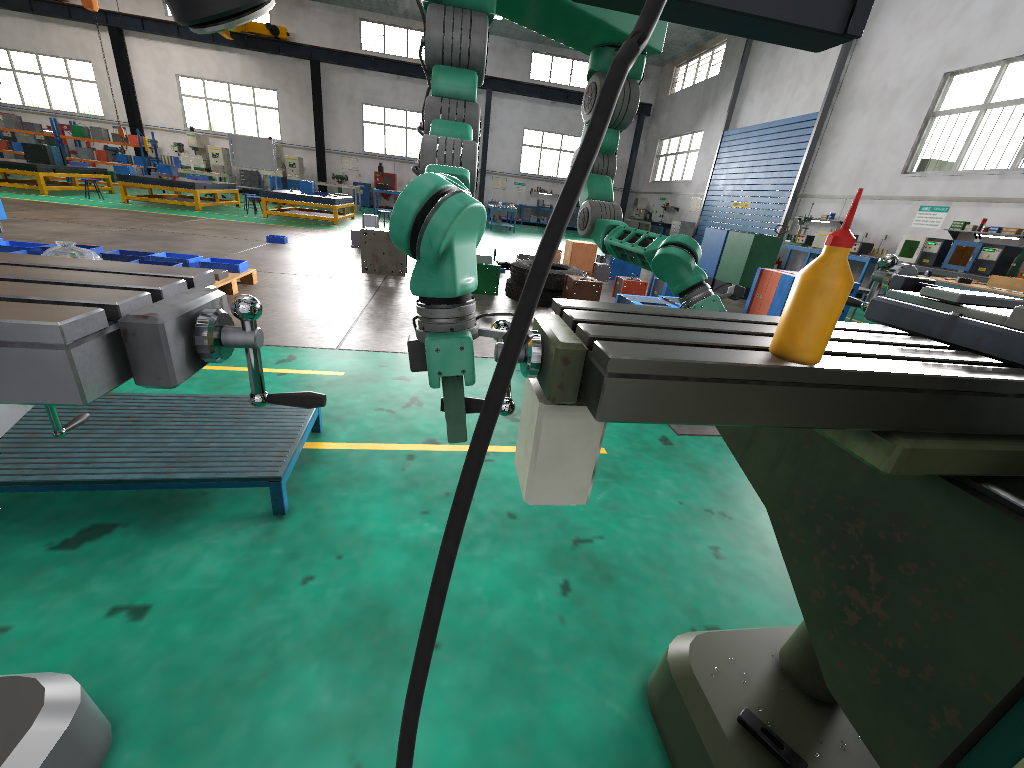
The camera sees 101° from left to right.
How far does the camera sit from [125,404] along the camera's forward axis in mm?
1692

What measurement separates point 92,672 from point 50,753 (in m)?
0.304

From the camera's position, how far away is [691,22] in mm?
481

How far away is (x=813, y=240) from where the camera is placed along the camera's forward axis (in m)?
9.374

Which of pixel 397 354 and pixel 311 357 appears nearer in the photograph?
pixel 311 357

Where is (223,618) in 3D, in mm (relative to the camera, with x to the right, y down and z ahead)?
(-761, 619, 1118)

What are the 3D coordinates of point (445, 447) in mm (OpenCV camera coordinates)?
(-310, 296, 1974)

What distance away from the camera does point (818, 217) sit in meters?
9.723

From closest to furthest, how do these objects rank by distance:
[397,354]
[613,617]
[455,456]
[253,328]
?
[253,328] → [613,617] → [455,456] → [397,354]

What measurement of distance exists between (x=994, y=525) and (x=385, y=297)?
4.424 metres

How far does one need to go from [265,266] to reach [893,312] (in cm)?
579.3

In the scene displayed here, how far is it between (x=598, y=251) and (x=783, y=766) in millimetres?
11796

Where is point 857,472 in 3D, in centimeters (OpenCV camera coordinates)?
(57.4, 14.7, 70.4)

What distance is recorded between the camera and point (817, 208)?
976.0 centimetres

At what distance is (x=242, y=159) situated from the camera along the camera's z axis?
12350 millimetres

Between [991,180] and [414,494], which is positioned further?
[991,180]

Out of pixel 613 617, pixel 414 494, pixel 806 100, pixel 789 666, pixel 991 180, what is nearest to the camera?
pixel 789 666

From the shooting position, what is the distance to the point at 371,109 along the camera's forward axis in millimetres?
17228

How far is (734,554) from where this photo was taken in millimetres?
1549

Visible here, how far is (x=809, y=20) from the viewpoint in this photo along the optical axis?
45.9 centimetres

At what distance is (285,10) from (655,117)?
14360mm

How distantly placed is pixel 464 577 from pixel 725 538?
1.011m

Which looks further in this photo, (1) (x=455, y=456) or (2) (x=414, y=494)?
(1) (x=455, y=456)
